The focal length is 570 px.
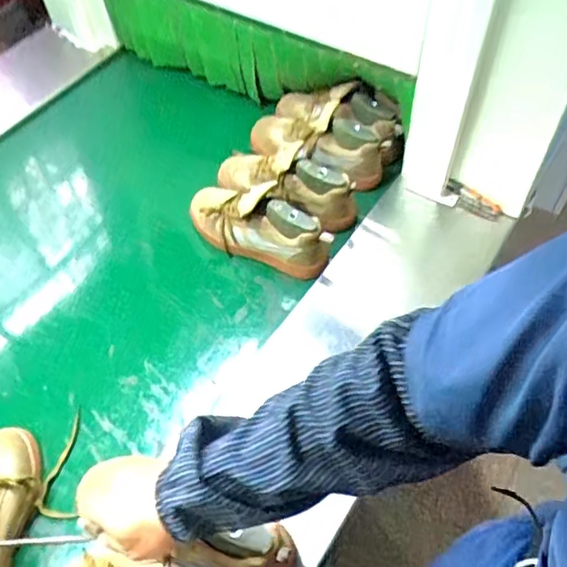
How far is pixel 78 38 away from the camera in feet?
4.25

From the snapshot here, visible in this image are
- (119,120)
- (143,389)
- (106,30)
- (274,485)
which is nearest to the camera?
(274,485)

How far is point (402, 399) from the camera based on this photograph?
41.5cm

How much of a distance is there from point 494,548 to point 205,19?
96.4 centimetres

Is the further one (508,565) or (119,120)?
(119,120)

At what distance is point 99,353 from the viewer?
0.90 metres

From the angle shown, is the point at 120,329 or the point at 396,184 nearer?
the point at 120,329

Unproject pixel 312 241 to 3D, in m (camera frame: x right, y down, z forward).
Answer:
(0.047, -0.068, 0.897)

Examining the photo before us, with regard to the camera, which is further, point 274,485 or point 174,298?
point 174,298

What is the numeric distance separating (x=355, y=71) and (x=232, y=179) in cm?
28.3

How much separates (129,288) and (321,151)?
404 millimetres

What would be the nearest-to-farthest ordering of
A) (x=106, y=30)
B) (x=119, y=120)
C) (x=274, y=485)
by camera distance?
(x=274, y=485) → (x=106, y=30) → (x=119, y=120)

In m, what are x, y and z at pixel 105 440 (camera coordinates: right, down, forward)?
(-0.258, 0.227, 0.834)

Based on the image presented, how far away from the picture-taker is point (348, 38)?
2.755ft

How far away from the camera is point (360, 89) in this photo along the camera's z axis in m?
0.97

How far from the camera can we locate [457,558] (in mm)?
574

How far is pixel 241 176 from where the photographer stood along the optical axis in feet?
3.33

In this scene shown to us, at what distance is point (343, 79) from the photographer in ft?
3.19

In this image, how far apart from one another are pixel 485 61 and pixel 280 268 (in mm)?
453

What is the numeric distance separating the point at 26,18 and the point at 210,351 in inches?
57.89

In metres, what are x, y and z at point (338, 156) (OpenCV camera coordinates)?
(0.096, -0.223, 0.988)

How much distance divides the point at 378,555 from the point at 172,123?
1.04 metres

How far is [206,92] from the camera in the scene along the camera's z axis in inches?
48.05
